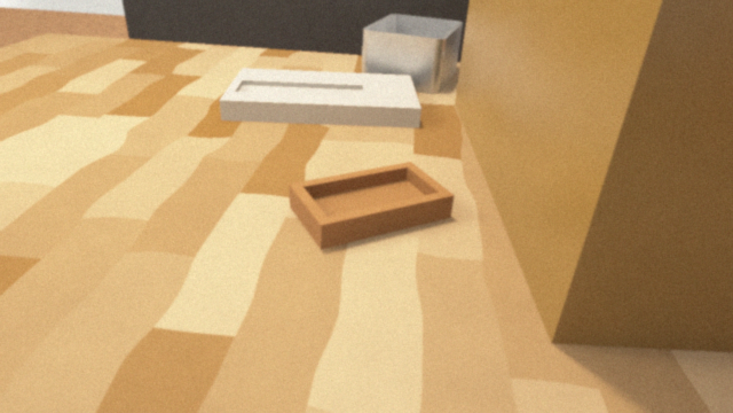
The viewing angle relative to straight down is 60 degrees.
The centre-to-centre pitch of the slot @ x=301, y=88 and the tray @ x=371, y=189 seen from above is 237 mm.
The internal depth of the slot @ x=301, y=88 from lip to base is 6 mm.
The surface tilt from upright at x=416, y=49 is 0 degrees.
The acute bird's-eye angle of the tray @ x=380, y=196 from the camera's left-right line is 27 degrees.
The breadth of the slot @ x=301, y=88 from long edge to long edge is 42 mm.
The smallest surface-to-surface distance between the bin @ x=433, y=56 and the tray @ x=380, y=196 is 249 mm.
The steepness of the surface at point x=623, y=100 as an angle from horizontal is 89 degrees.
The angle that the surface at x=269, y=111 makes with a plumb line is 0 degrees.
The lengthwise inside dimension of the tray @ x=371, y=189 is 90 mm.
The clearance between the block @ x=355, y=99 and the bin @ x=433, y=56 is 7 mm.
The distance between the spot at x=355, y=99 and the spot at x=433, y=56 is 139 mm.
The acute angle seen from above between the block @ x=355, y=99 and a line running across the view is 1 degree.
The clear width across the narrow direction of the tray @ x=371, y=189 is 45 mm.
